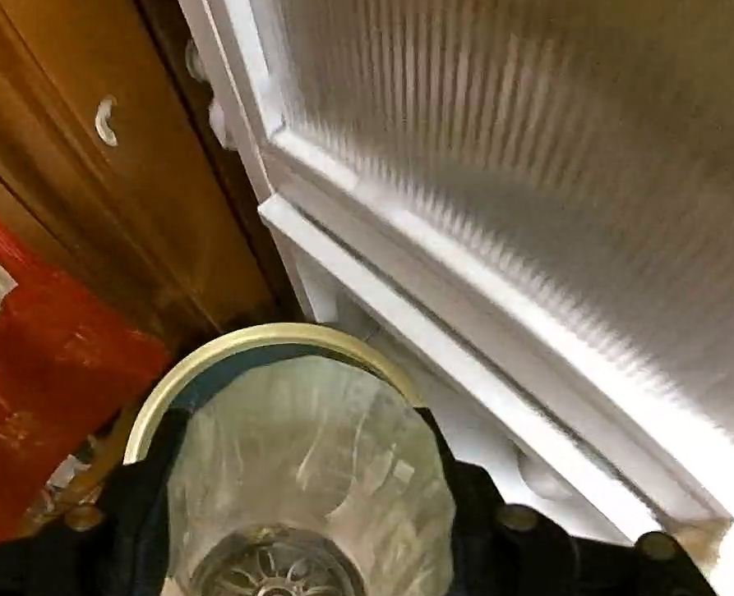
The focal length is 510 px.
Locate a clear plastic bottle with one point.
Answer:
(297,513)

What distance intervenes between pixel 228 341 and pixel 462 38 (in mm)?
308

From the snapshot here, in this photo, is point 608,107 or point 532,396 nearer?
point 608,107

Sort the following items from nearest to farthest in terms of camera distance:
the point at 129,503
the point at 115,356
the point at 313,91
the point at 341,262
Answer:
the point at 129,503 → the point at 115,356 → the point at 313,91 → the point at 341,262

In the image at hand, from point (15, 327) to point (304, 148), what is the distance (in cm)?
12.2

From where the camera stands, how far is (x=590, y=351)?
0.14 m

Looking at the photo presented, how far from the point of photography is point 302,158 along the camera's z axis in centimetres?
18.4

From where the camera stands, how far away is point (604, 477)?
0.17m

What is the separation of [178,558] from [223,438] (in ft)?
0.08

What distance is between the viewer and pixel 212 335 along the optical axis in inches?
15.80

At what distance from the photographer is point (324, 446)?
0.09 meters

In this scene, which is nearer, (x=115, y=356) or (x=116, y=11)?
(x=115, y=356)

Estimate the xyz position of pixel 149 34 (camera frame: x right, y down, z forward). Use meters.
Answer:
(-0.096, -0.122, 0.191)

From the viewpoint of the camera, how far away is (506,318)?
0.16 meters

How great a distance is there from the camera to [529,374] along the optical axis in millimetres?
171

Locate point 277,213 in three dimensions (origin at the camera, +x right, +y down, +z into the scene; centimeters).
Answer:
(-4.1, -3.9, 23.0)

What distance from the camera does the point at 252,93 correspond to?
17.0 cm
